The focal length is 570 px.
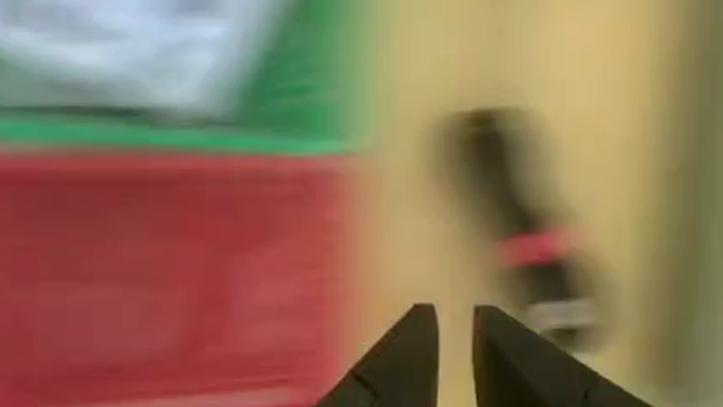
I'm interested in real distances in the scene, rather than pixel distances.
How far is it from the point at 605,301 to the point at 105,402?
0.784 ft

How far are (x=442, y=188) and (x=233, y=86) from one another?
0.355 ft

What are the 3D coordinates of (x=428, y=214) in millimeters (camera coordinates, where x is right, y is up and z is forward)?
(32, -5, 262)

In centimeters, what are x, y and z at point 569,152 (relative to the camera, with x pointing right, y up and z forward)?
(10.2, 2.5, 27.0)

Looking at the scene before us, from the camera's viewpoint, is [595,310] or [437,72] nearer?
[437,72]

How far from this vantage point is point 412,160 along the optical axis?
0.257m

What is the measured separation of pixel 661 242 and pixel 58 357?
287 mm

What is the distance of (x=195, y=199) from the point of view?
0.782ft

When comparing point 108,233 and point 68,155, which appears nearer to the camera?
point 68,155

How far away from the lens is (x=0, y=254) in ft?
0.744

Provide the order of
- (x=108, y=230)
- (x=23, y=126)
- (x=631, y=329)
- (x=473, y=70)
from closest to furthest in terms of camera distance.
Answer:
(x=23, y=126) < (x=108, y=230) < (x=473, y=70) < (x=631, y=329)

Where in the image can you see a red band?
(529,242)

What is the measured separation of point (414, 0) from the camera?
248 millimetres

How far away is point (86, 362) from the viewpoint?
0.236 m

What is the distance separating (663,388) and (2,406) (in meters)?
0.308

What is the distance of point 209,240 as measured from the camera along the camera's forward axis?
9.50 inches

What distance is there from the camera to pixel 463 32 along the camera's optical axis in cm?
25.5

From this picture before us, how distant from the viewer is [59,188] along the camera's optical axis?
0.227 m
